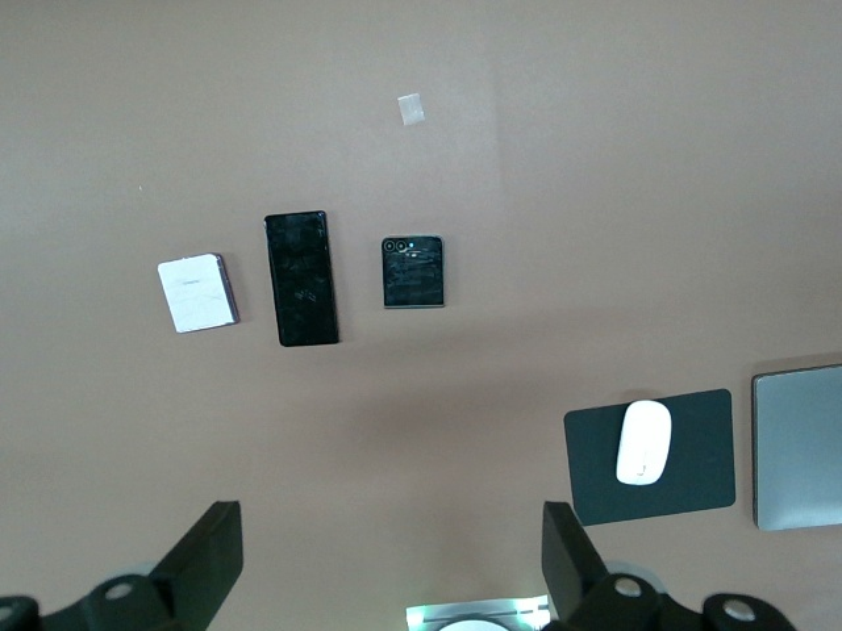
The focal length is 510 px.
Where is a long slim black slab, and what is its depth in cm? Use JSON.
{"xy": [303, 278], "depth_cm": 59.9}
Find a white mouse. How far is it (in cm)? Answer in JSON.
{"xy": [646, 443], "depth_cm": 62.0}
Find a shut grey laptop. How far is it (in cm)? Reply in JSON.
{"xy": [797, 446], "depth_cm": 63.1}
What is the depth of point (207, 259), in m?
0.591
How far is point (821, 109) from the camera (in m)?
0.551
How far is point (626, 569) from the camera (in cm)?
68.0
